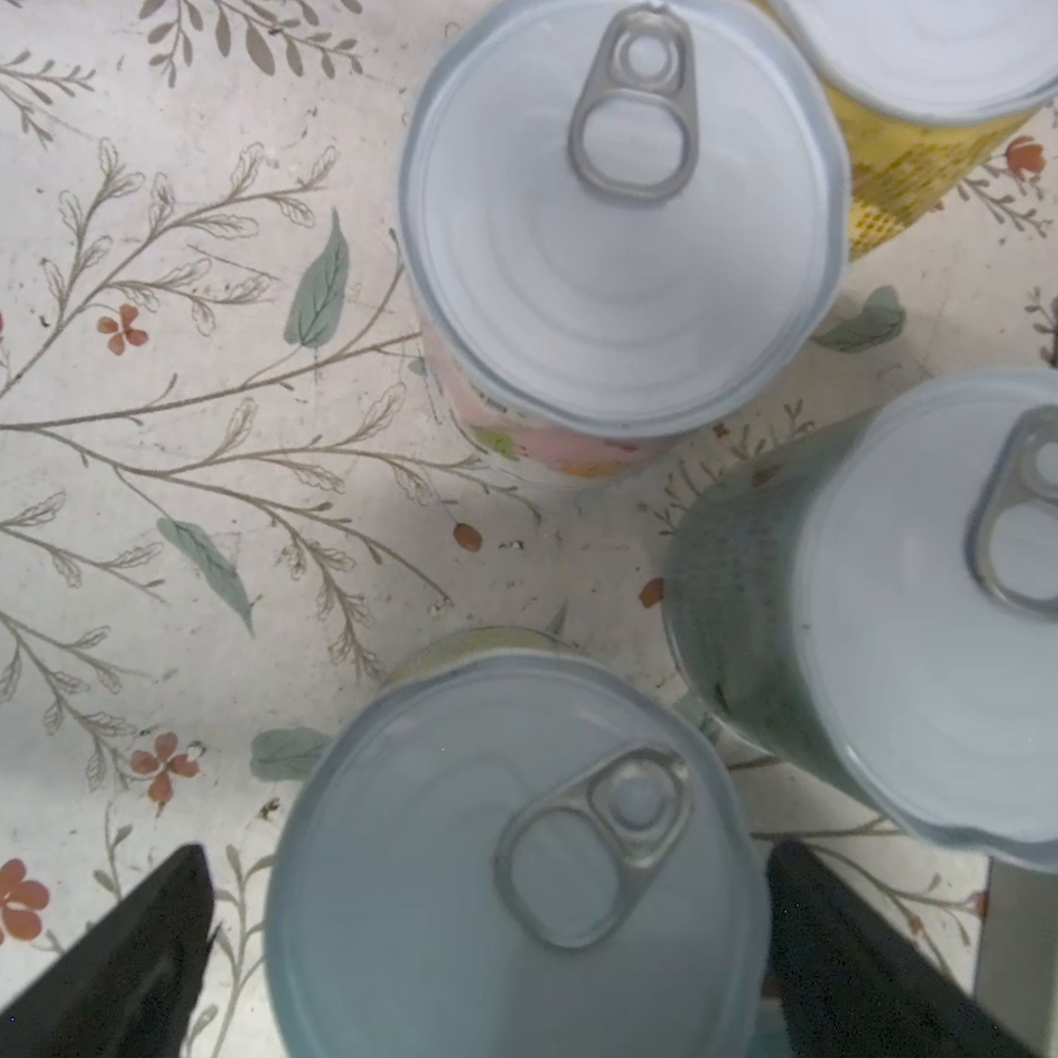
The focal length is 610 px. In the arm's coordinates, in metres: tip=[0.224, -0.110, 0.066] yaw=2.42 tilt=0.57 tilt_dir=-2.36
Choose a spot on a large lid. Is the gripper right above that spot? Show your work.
Large lid: pixel (597, 965)
Going straight down, the gripper lands at: (482, 883)
Error right in the picture: about 0.016 m
Error up in the picture: about -0.008 m
Picture right, in the arm's axes = (cos(yaw), sin(yaw)) = (cos(2.42), sin(2.42)) = (-0.751, 0.661)
Picture up, in the arm's axes = (-sin(yaw), cos(yaw)) = (-0.661, -0.751)
Move = error right * picture right + error up * picture up = 0.016 * (-0.751, 0.661) + (-0.008) * (-0.661, -0.751) = (-0.007, 0.017) m
Goal = tip + move = (0.224, -0.110) + (-0.007, 0.017) = (0.217, -0.093) m
Length of the move = sqrt((-0.007)^2 + 0.017^2) = 0.018 m
Lined up (within 0.02 m)? 0.018 < 0.02, so yes
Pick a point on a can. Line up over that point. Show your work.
Can: pixel (959, 607)
Going straight down, the gripper lands at: (482, 883)
Error right in the picture: about 0.076 m
Error up in the picture: about 0.039 m
Picture right, in the arm's axes = (cos(yaw), sin(yaw)) = (cos(2.42), sin(2.42)) = (-0.751, 0.661)
Picture up, in the arm's axes = (-sin(yaw), cos(yaw)) = (-0.661, -0.751)
Move = error right * picture right + error up * picture up = 0.076 * (-0.751, 0.661) + 0.039 * (-0.661, -0.751) = (-0.083, 0.021) m
Goal = tip + move = (0.224, -0.110) + (-0.083, 0.021) = (0.141, -0.089) m
Length of the move = sqrt((-0.083)^2 + 0.021^2) = 0.086 m
Lined up before moving (within 0.02 m)? 0.086 >= 0.02, so no
